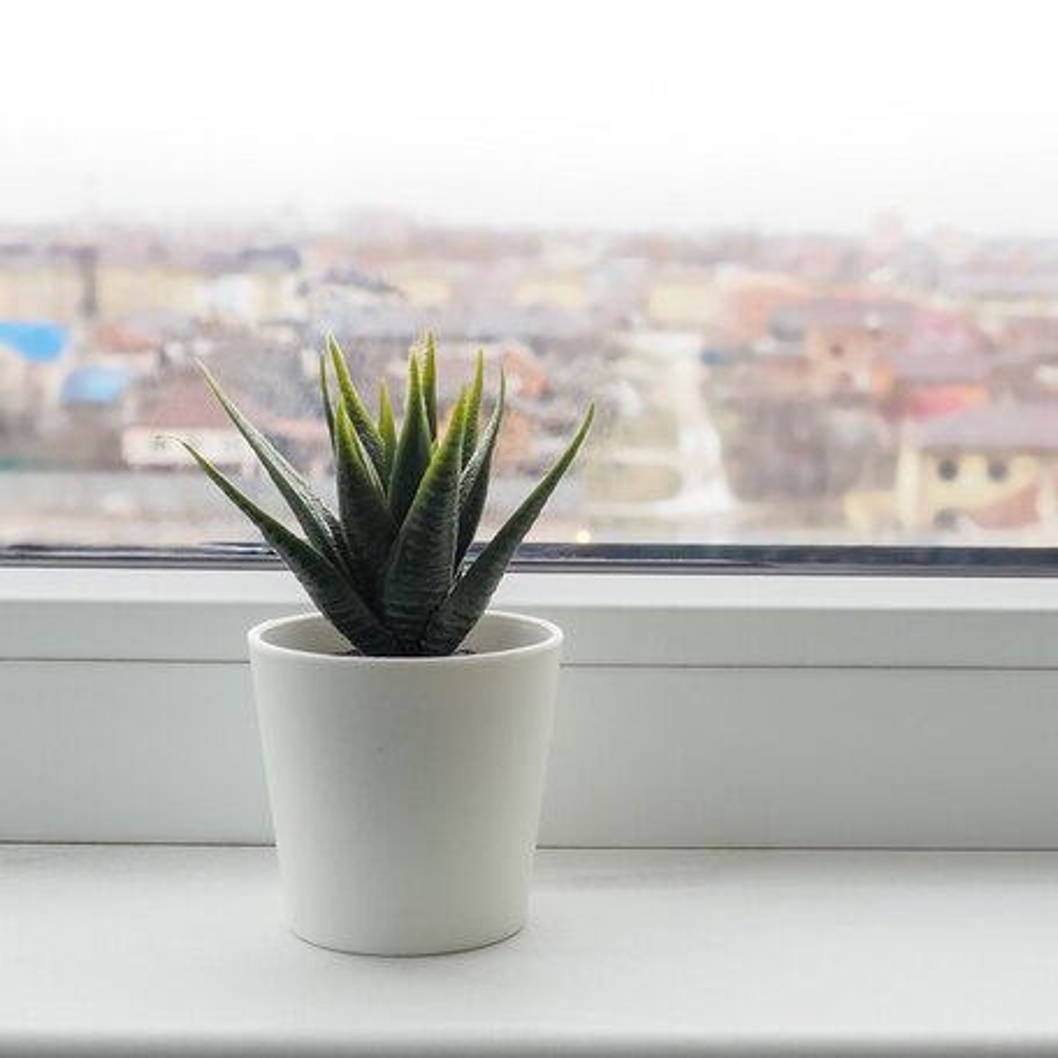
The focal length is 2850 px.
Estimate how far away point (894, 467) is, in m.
0.975
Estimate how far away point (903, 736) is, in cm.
92.4
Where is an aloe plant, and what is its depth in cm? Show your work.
Pixel: (395, 511)
Edge pixels: (330, 339), (451, 650)
Size in pixels = sqrt((451 - 330)^2 + (650 - 339)^2) = 334 px
True size: about 9.6 cm
Distance from the camera = focal length * true size / size in pixels = 2850 * 9.6 / 334 = 81.9 cm
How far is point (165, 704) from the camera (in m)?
0.912
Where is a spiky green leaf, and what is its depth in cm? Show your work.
Pixel: (425, 546)
Edge pixels: (402, 643), (455, 425)
Size in pixels = sqrt((455 - 402)^2 + (643 - 425)^2) = 224 px
True size: about 6.4 cm
Distance from the camera = focal length * true size / size in pixels = 2850 * 6.4 / 224 = 81.4 cm
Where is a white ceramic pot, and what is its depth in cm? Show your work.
Pixel: (404, 783)
Edge pixels: (402, 954), (407, 660)
Size in pixels = sqrt((407 - 402)^2 + (954 - 660)^2) = 294 px
True size: about 8.4 cm
Distance from the camera = focal length * true size / size in pixels = 2850 * 8.4 / 294 = 81.4 cm
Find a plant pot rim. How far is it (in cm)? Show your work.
Pixel: (465, 660)
Edge pixels: (249, 643), (562, 641)
Size in pixels = sqrt((562 - 249)^2 + (643 - 641)^2) = 313 px
True size: about 9.2 cm
Distance from the camera = focal length * true size / size in pixels = 2850 * 9.2 / 313 = 83.8 cm
